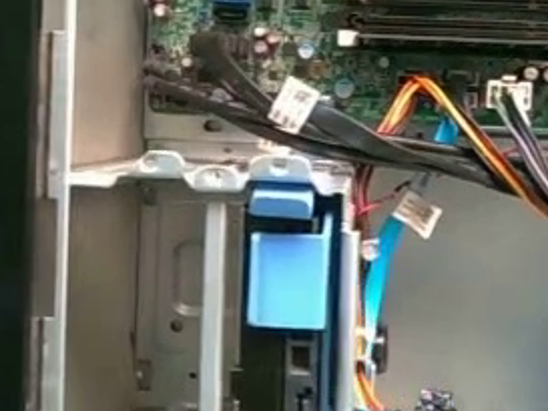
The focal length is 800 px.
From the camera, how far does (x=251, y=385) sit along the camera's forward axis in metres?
0.231

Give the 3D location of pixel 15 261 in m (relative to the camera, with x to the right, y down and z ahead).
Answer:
(-0.066, 0.014, 0.212)

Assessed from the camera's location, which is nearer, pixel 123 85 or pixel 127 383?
pixel 123 85

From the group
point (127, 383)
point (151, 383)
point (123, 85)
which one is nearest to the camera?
point (123, 85)

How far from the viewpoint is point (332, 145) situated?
0.299 m

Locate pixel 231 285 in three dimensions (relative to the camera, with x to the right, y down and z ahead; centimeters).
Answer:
(-1.2, 2.3, 23.3)

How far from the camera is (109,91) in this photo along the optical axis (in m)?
0.322

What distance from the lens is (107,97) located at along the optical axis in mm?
319

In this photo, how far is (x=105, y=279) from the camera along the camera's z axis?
0.334m

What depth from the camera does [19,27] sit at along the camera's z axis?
206 millimetres

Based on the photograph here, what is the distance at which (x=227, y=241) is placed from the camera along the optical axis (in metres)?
0.231

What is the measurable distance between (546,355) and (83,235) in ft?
0.724

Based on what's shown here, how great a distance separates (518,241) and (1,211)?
0.245 meters

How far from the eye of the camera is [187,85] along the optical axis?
12.37 inches

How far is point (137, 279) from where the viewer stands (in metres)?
0.384

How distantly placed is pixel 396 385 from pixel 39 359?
0.680 feet

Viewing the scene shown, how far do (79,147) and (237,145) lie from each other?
10.0 centimetres

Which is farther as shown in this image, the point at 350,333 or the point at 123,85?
the point at 123,85

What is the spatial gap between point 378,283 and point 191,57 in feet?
0.423

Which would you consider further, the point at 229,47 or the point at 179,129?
the point at 179,129

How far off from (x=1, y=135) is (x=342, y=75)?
178 mm

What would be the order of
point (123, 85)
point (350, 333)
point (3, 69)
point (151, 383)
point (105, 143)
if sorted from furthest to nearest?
point (151, 383)
point (123, 85)
point (105, 143)
point (350, 333)
point (3, 69)

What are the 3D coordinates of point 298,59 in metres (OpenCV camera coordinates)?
(0.011, -0.066, 0.352)
